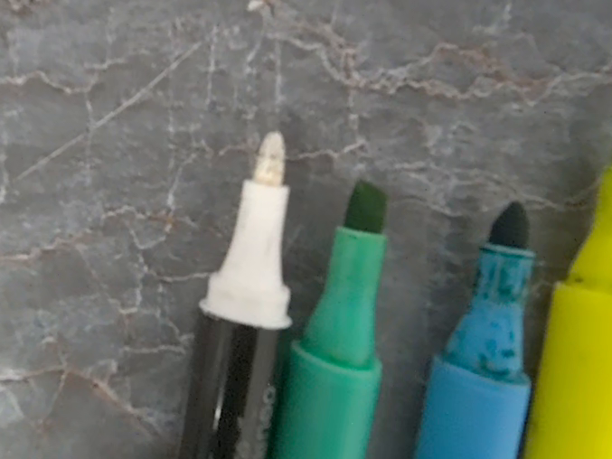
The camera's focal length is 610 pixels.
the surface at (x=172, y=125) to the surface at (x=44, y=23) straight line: 25mm
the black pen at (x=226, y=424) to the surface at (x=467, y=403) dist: 39mm
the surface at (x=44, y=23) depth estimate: 89mm
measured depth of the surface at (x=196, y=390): 93mm
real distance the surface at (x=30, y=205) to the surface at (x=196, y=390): 38mm
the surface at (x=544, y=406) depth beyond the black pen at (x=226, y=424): 24mm
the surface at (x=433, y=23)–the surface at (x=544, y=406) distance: 64mm
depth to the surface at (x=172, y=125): 98mm
